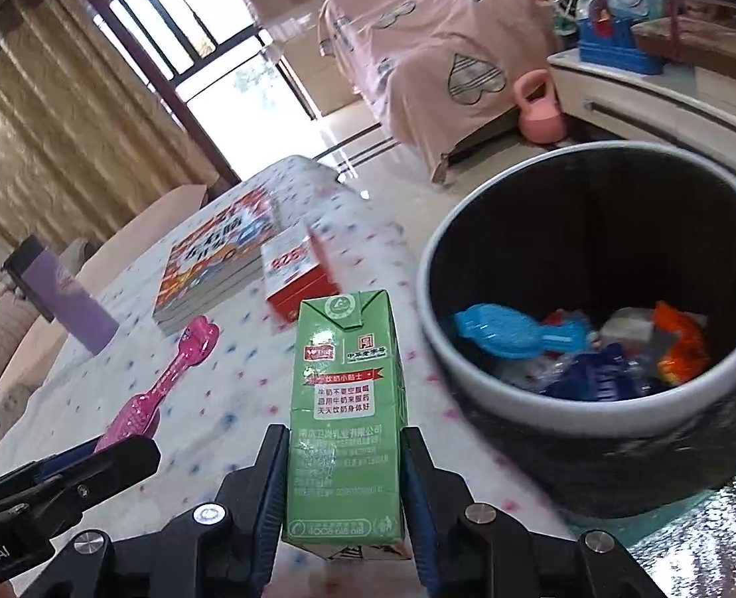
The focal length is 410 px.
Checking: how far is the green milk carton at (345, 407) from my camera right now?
Approximately 11.5 centimetres.
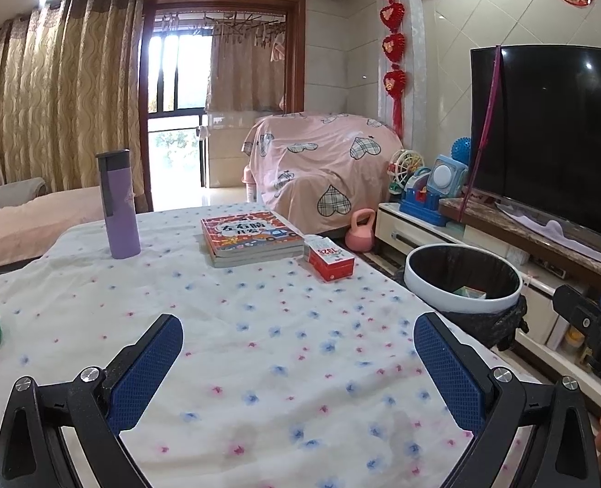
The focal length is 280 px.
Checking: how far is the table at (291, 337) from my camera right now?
Approximately 29.4 centimetres.
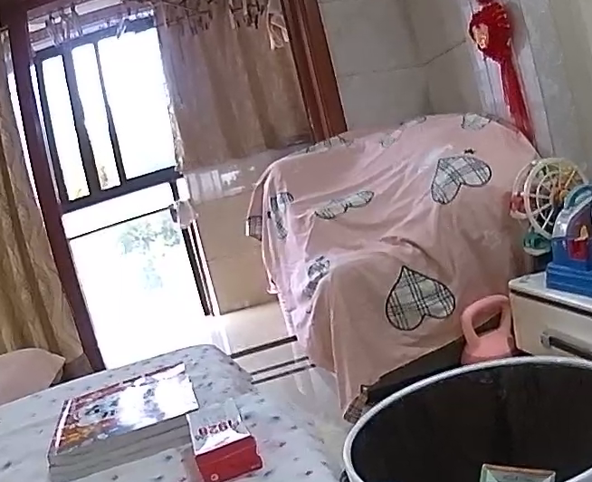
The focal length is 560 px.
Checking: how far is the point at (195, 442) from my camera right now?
Approximately 41.2 centimetres.
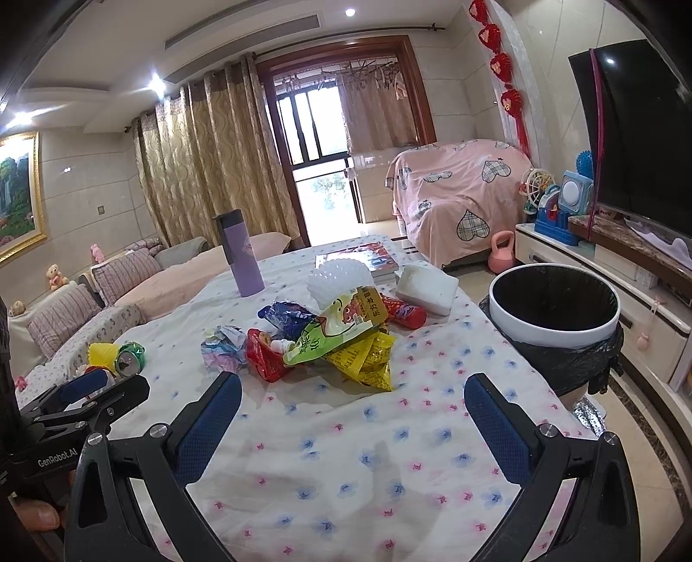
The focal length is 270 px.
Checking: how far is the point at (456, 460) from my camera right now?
Approximately 16.4 centimetres.
